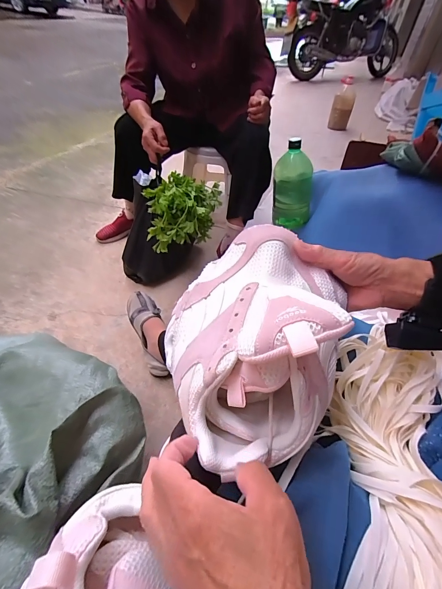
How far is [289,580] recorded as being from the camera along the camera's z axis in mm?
148

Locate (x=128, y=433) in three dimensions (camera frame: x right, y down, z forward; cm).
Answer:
(-16.5, 24.7, 51.8)

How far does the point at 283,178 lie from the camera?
1.214 metres

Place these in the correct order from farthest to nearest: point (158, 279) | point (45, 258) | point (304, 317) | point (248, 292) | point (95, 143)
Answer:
point (95, 143) > point (45, 258) > point (158, 279) > point (248, 292) > point (304, 317)

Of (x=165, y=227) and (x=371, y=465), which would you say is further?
(x=165, y=227)

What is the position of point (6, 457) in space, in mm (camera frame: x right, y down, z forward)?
(-389, 296, 528)

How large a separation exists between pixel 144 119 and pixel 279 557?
0.997 m

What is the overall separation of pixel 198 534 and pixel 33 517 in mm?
338

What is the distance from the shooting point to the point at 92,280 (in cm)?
106.0

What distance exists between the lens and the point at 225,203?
4.290 ft

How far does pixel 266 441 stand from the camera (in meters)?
0.241

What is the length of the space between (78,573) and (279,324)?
0.645 ft

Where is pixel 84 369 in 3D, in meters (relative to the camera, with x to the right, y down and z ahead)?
(-0.270, 0.148, 0.575)

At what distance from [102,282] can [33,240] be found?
1.554 ft

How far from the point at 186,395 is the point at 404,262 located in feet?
0.873

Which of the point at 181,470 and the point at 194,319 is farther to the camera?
the point at 194,319

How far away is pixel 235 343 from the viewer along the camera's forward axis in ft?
0.767

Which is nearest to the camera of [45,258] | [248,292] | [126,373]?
[248,292]

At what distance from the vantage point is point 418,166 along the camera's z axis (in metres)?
1.021

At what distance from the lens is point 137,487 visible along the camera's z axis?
0.251 m

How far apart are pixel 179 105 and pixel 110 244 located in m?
0.593

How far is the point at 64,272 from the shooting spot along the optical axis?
1.094m

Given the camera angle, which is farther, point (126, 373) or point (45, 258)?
point (45, 258)
